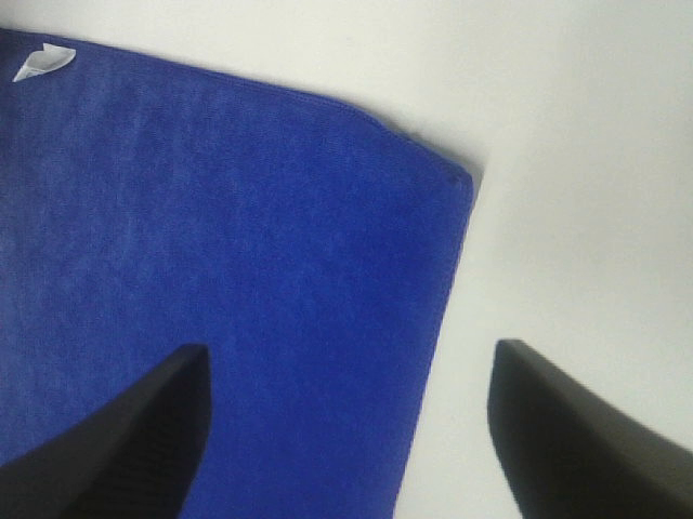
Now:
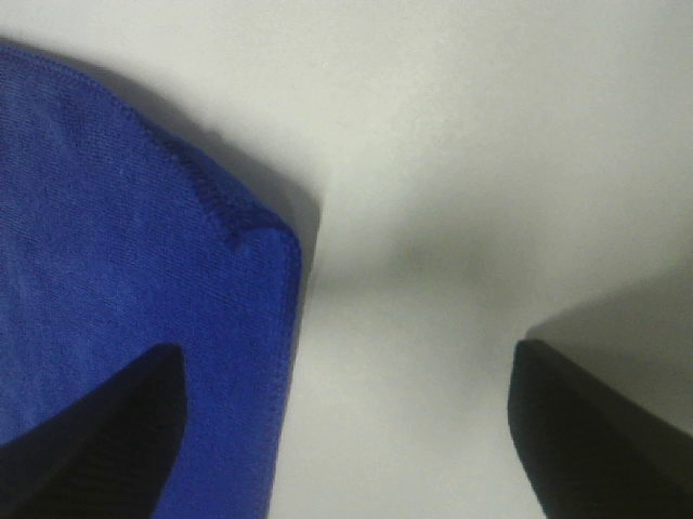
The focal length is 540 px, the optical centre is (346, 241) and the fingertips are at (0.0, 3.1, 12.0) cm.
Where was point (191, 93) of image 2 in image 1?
[404, 111]
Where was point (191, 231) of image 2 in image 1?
[395, 191]
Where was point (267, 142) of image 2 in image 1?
[453, 135]
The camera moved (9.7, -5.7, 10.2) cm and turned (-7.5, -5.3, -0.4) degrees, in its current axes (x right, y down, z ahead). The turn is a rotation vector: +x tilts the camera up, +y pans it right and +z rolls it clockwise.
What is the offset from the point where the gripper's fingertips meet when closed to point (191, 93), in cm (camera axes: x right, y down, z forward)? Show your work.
In image 1: (404, 111)
Lens distortion: small
With the camera's turn undone = (404, 111) rotated by (7.5, 5.3, 0.4) degrees = (460, 31)
Disparity in x = 460 − 191 = 269 px
Pixels from centre = 460 − 346 = 114 px
Depth = (focal length × move right − pixels from centre × move ahead) ÷ disparity = (540 × 9.7 − 114 × 10.2) ÷ 269 = (5238 − 1162.8) ÷ 269 = 4075.2 ÷ 269 = 15.1 cm
Right of the camera = (x − centre x) × depth ÷ focal length = (191 − 346) × 15.1 ÷ 540 = -4.3 cm
Down from the camera = (y − centre y) × depth ÷ focal length = (93 − 241) × 15.1 ÷ 540 = -4.1 cm
From the fingertips = (right, down, depth) − fingertips = (-4.3, -4.1, 15.1) − (0.0, 3.1, 12.0) = (-4.3, -7.2, 3.1) cm
Would closing now pinch that exact spot? no
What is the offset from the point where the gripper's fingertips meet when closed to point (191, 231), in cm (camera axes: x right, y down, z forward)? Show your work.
In image 1: (395, 191)
Lens distortion: small
With the camera's turn undone = (395, 191) rotated by (7.5, 5.3, 0.4) degrees = (448, 118)
Disparity in x = 448 − 191 = 257 px
Pixels from centre = 448 − 346 = 102 px
Depth = (focal length × move right − pixels from centre × move ahead) ÷ disparity = (540 × 9.7 − 102 × 10.2) ÷ 257 = (5238 − 1040.4) ÷ 257 = 4197.6 ÷ 257 = 16.3 cm
Right of the camera = (x − centre x) × depth ÷ focal length = (191 − 346) × 16.3 ÷ 540 = -4.7 cm
Down from the camera = (y − centre y) × depth ÷ focal length = (231 − 241) × 16.3 ÷ 540 = -0.3 cm
From the fingertips = (right, down, depth) − fingertips = (-4.7, -0.3, 16.3) − (0.0, 3.1, 12.0) = (-4.7, -3.4, 4.3) cm
Would closing now pinch that exact spot? no
